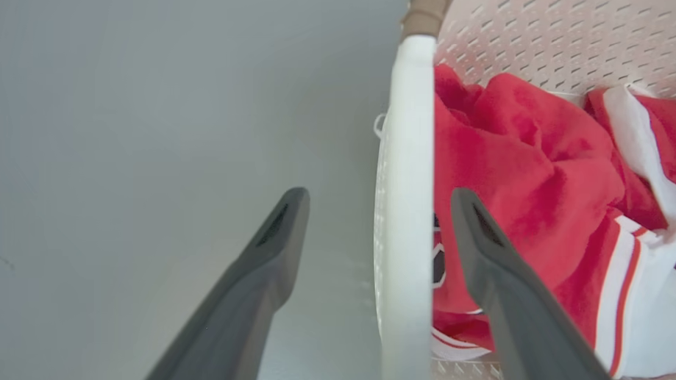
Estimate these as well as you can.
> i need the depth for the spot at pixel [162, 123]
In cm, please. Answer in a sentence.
The camera is separated from the spot at pixel [162, 123] by 21.3 cm.
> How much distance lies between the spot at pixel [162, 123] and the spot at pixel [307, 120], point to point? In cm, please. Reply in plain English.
Straight-line distance, the spot at pixel [162, 123] to the spot at pixel [307, 120]: 8.3 cm.
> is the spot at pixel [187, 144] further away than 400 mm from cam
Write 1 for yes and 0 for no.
0
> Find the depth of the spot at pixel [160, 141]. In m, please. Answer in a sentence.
The z-distance from the camera to the spot at pixel [160, 141] is 0.213 m.
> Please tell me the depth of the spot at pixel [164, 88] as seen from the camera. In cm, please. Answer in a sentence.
Relative to the camera, the spot at pixel [164, 88] sits at a depth of 21.3 cm.
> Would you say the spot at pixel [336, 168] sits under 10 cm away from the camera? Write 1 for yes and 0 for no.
0
